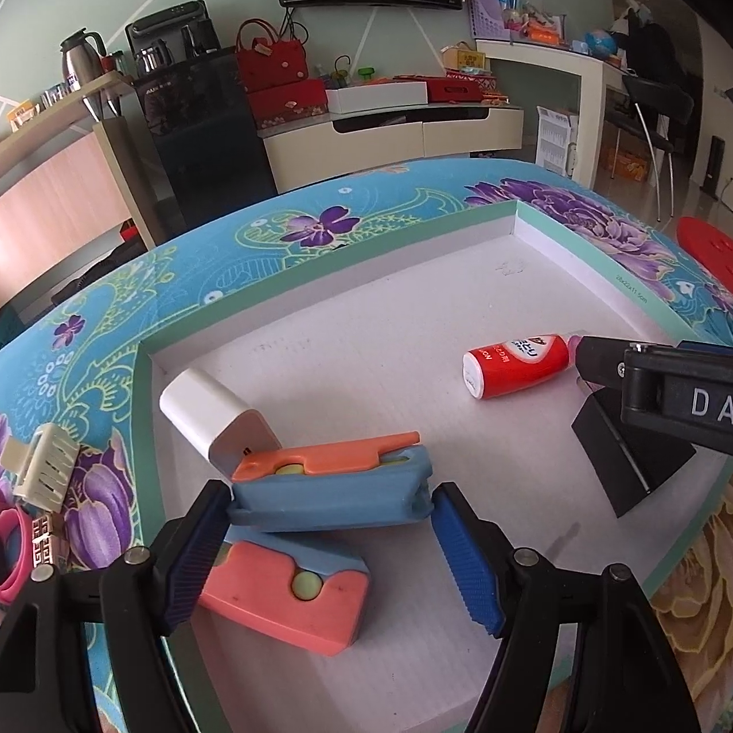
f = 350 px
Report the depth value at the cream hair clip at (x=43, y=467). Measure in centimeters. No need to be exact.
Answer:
Approximately 15 centimeters.
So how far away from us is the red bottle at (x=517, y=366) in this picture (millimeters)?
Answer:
Approximately 140 millimeters.
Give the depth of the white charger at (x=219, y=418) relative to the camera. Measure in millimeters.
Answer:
Approximately 126 millimeters.
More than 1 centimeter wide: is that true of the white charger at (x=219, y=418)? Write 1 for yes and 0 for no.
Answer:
1
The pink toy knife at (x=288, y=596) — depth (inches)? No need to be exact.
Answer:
Approximately 4 inches.
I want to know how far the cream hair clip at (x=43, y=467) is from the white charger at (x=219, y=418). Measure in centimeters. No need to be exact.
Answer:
Approximately 13 centimeters.
